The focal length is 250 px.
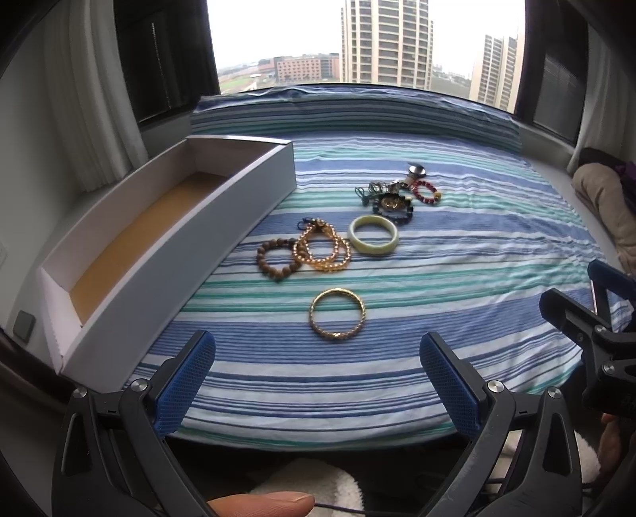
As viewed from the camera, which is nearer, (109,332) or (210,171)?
(109,332)

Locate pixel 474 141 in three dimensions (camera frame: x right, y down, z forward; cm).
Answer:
(54.9, -42.4, 64.2)

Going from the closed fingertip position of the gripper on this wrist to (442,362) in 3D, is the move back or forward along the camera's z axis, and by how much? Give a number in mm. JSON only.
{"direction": "back", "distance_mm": 48}

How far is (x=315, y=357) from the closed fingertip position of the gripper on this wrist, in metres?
0.14

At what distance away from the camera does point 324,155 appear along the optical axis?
0.55 meters

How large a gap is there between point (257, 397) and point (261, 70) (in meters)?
0.93

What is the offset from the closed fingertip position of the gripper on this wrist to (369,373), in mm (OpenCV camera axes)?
(57, 80, 103)

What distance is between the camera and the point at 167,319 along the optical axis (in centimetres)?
27.4

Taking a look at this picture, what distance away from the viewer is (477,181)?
468mm

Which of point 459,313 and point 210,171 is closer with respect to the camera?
point 459,313

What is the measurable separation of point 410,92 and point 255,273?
74.5 cm

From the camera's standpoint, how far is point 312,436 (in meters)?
0.19

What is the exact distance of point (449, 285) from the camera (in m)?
0.30

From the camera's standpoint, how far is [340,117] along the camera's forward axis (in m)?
0.64

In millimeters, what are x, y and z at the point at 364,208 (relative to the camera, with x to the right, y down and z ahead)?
(84, -95, 408)

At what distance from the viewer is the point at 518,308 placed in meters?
0.26

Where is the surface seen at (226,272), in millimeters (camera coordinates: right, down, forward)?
(-126, 13, 330)

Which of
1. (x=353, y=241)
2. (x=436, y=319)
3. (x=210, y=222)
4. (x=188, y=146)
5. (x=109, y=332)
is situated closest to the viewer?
(x=109, y=332)

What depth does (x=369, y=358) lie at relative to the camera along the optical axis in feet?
0.80

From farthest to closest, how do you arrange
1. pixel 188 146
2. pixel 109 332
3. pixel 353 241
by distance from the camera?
pixel 188 146
pixel 353 241
pixel 109 332

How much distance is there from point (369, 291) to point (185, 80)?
0.92 meters

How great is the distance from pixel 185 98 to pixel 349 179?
28.50 inches

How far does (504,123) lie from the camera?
57.9 cm

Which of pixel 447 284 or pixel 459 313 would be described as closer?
pixel 459 313

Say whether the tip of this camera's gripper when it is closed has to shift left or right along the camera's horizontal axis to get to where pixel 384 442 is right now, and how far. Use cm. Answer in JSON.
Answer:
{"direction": "right", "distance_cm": 7.0}

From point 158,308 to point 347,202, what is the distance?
13.45 inches

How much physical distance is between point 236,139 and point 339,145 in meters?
0.28
